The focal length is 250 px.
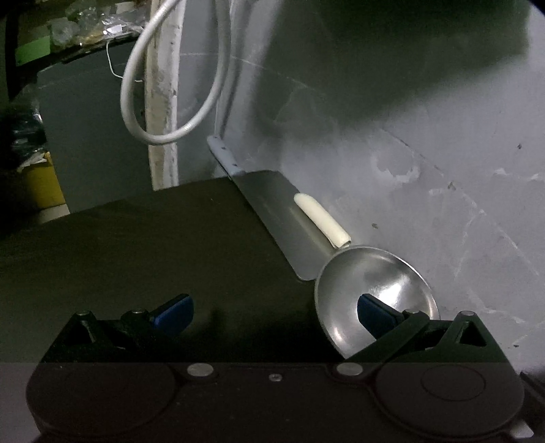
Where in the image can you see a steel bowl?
[371, 290]

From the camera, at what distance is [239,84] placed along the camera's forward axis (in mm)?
391

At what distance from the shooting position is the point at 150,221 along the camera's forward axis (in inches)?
10.26

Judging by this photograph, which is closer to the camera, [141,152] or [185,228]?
[185,228]

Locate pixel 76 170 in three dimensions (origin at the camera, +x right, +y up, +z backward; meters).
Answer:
(-0.722, 0.230, -0.691)

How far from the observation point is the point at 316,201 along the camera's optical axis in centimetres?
30.7

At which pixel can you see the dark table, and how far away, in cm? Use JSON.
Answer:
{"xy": [153, 245], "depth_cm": 24.0}

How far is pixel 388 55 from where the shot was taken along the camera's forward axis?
0.171 metres

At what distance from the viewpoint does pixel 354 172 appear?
0.254 meters

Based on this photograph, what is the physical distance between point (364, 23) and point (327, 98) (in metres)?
0.098

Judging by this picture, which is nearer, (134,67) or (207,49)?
(134,67)

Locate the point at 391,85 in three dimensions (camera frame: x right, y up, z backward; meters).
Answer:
(0.102, 0.132, -0.182)

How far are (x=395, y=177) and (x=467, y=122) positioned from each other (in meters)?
0.088

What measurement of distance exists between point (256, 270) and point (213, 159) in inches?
15.95

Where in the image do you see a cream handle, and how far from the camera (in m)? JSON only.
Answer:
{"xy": [322, 222], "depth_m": 0.290}

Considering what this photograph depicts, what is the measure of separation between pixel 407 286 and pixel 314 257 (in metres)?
0.103

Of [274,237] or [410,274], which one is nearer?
[410,274]

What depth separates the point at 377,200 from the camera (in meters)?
0.240

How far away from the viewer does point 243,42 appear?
0.342 metres

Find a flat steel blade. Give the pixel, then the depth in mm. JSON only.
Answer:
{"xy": [279, 218], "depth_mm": 296}

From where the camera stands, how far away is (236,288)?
22.9 centimetres
